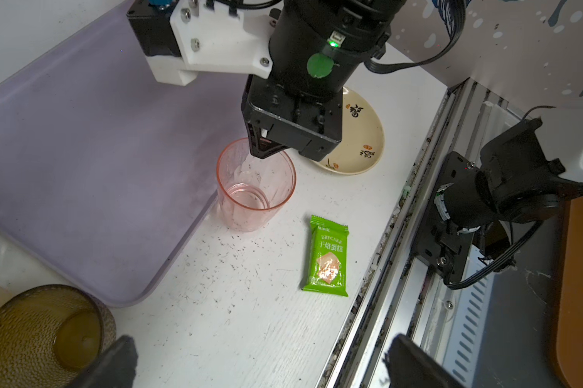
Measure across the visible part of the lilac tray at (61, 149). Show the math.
True size: about 27.1 cm
Opposite edges: (12, 75), (207, 211)
Size in pixels = sqrt((207 - 12)^2 + (211 - 75)^2) = 238 px
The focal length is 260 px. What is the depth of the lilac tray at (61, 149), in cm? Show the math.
Distance from the camera = focal length * true size / size in pixels = 260 * 27.1 / 238 = 29.6 cm
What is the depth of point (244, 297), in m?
0.28
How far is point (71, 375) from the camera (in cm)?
22.1
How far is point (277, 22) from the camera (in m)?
0.17
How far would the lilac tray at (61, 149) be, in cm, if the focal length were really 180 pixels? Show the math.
Distance from the camera = focal length * true size / size in pixels = 180 * 27.1 / 238 = 20.5 cm
